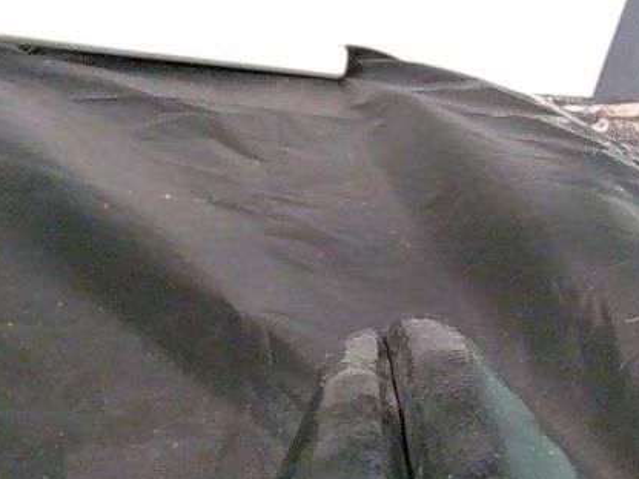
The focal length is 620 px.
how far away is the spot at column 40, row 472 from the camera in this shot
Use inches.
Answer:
Roughly 6.3 in.
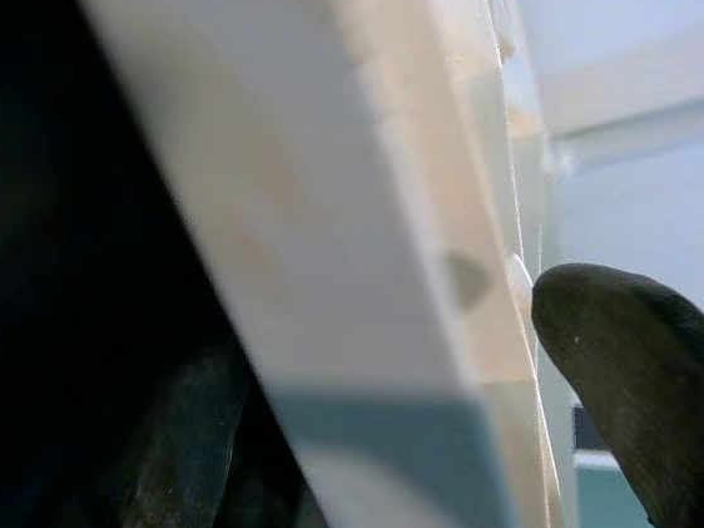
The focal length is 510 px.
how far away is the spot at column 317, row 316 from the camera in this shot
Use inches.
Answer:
Roughly 2.8 in.
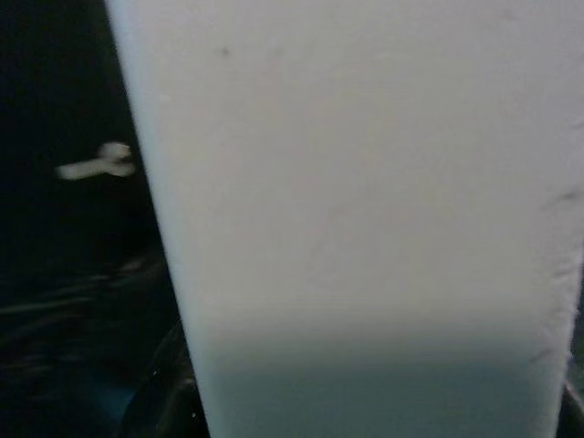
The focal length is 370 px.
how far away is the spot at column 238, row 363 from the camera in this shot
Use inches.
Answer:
Roughly 2.3 in.
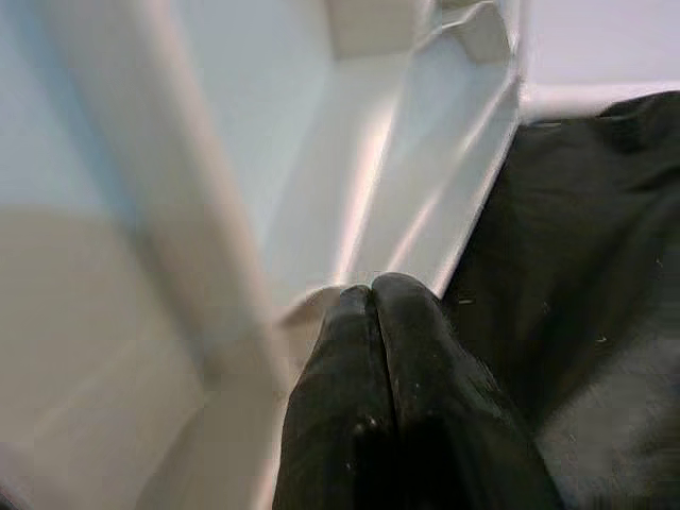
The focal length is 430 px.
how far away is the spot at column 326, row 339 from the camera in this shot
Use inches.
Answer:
Roughly 2.9 in.
